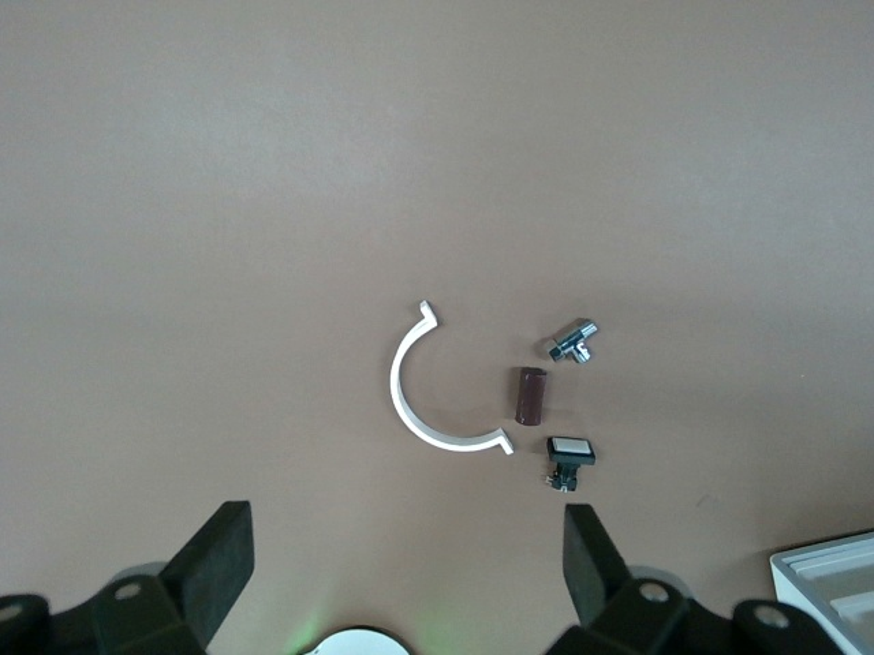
fingertips → the brown cylinder seen at (533, 378) - 43.4 cm
